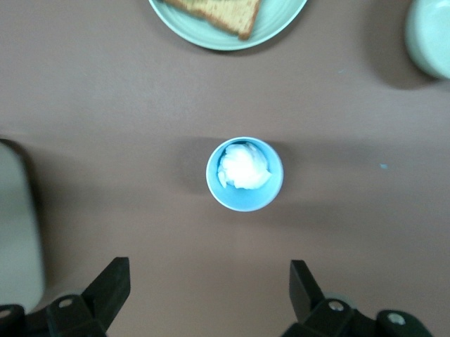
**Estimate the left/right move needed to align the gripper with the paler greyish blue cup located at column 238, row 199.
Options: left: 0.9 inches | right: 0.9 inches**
right: 0.9 inches

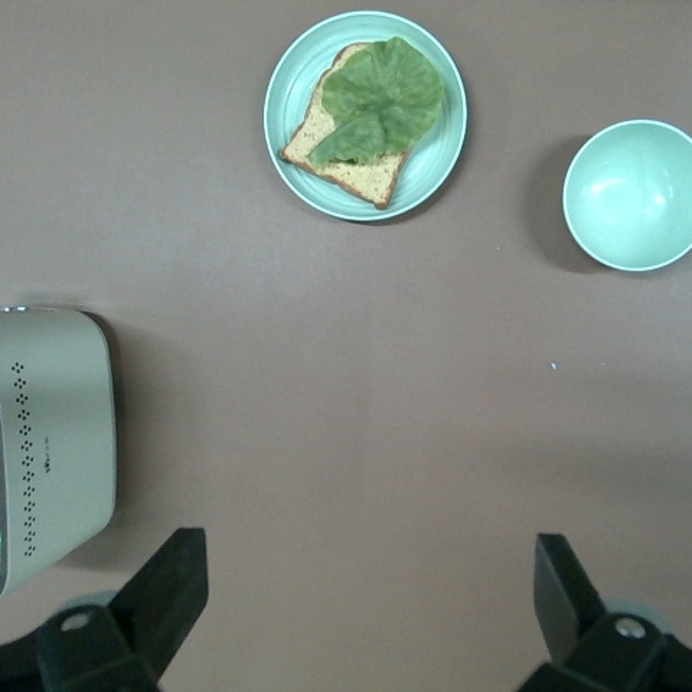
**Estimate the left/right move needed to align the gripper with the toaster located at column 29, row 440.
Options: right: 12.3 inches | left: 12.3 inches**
left: 12.3 inches

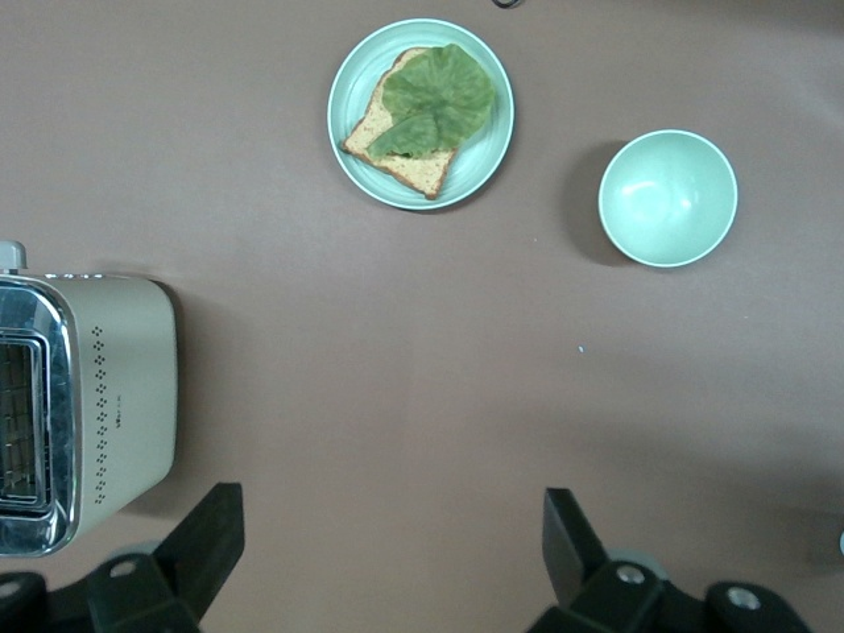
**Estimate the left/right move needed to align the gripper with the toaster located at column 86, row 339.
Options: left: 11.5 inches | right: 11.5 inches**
left: 11.5 inches

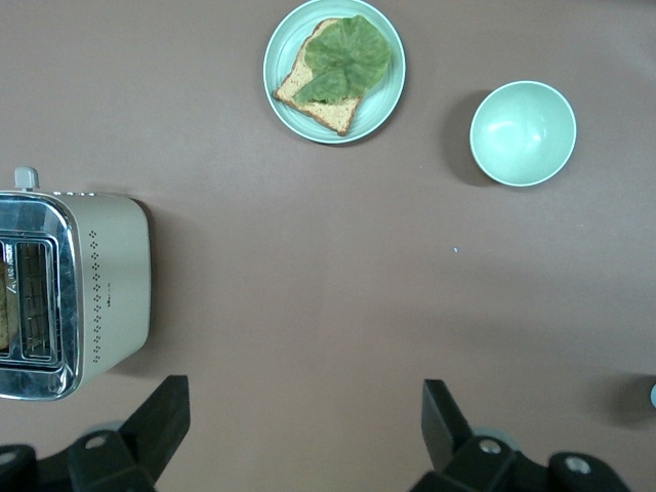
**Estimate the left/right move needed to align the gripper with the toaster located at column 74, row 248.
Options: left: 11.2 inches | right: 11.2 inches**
left: 11.2 inches

